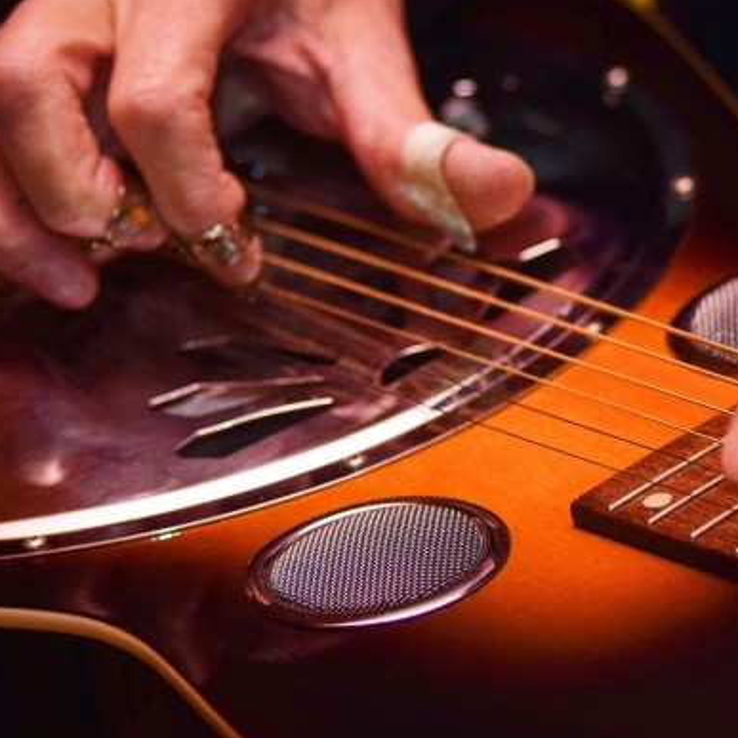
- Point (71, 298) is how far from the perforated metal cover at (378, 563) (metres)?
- ~0.237 m
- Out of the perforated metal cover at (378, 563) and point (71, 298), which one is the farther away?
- point (71, 298)
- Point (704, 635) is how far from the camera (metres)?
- ~0.601 m
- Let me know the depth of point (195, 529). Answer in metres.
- ~0.687 m
